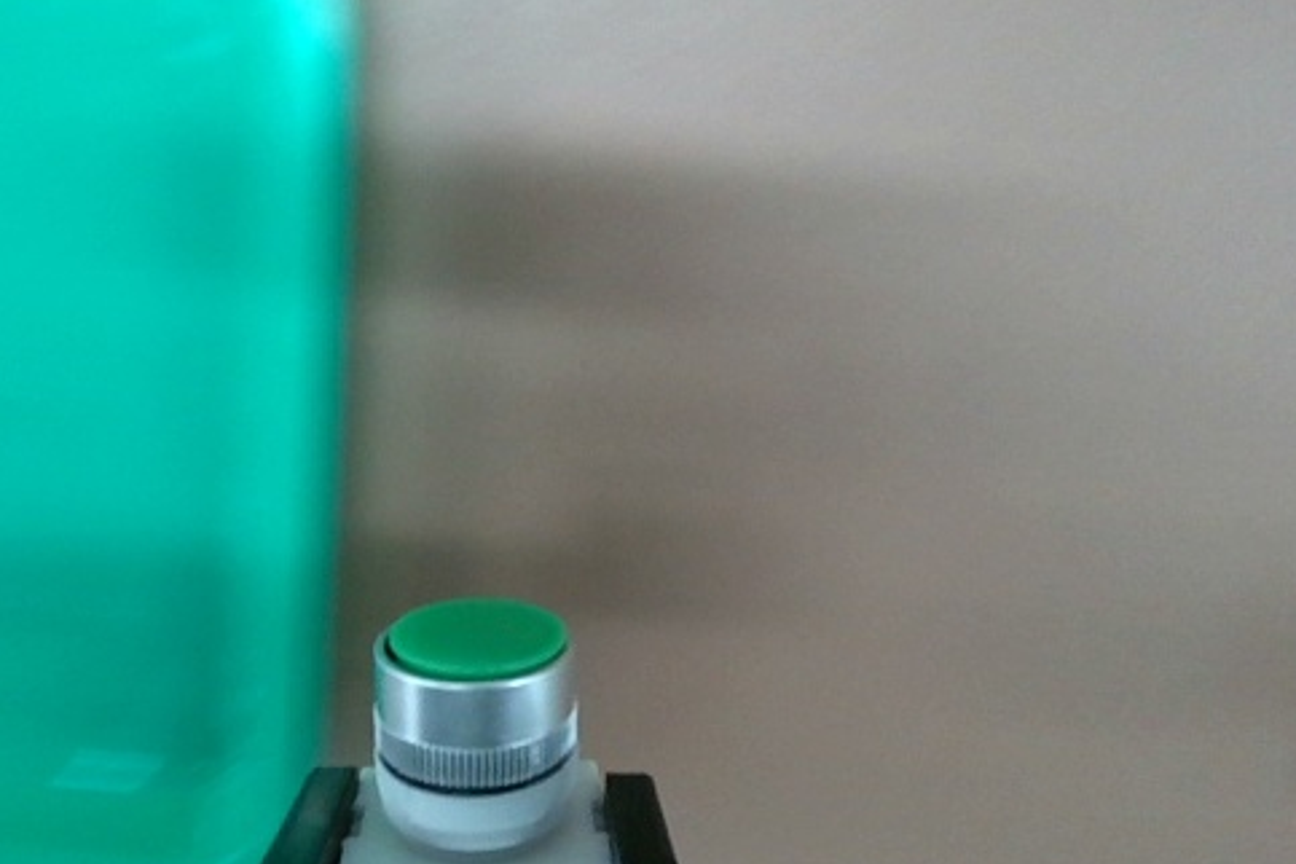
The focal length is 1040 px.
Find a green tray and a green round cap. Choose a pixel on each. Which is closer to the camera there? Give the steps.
Green tray: at (14, 55), depth ~ 23.3 cm
Green round cap: at (462, 639), depth ~ 14.3 cm
Compare the depths: 14.3 < 23.3
Answer: green round cap
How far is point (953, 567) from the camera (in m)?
0.28
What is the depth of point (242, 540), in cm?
27.6
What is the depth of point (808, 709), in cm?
29.9
